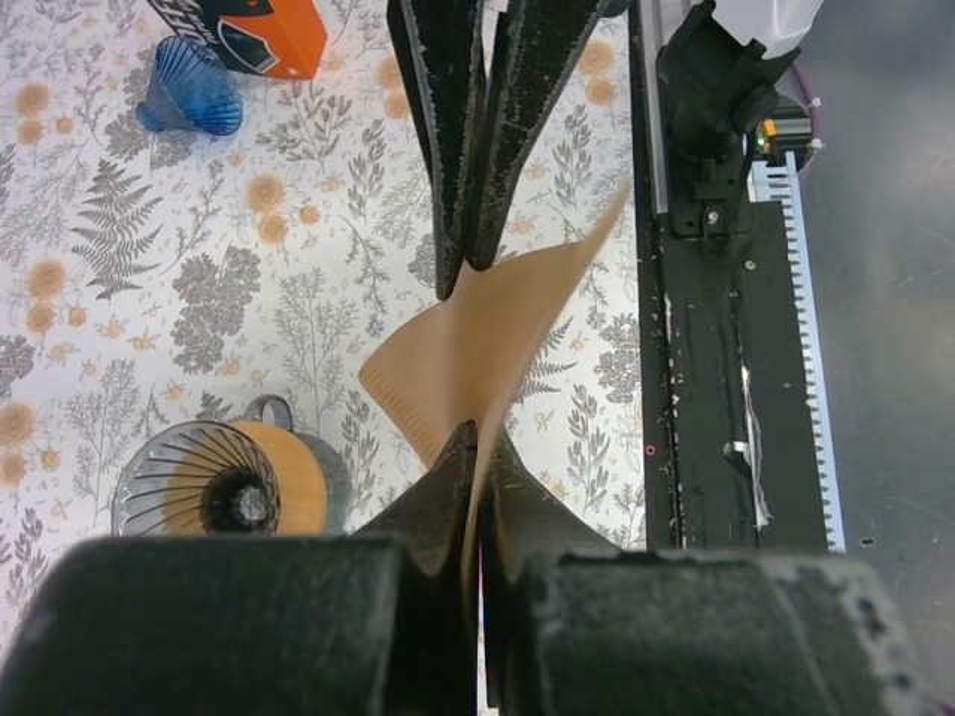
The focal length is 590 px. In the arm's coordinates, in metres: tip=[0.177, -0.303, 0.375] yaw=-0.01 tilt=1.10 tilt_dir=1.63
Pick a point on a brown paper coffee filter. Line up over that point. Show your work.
Brown paper coffee filter: pixel (485, 336)
Going straight down, the gripper lands at: (540, 479)
Error right in the picture ≈ 0.004 m
Error up in the picture ≈ 0.021 m
Picture right, in the arm's axes = (cos(yaw), sin(yaw)) = (cos(-0.01), sin(-0.01)) = (1.000, -0.010)
Picture up, in the arm's axes = (-sin(yaw), cos(yaw)) = (0.010, 1.000)
Move = error right × picture right + error up × picture up = 0.004 × (1.000, -0.010) + 0.021 × (0.010, 1.000) = (0.004, 0.021) m
Target = tip + move = (0.177, -0.303) + (0.004, 0.021) = (0.181, -0.282) m
Distance to move = √(0.004² + 0.021²) = 0.021 m
Lined up already (within 0.02 m)? 0.021 ≥ 0.02, so no
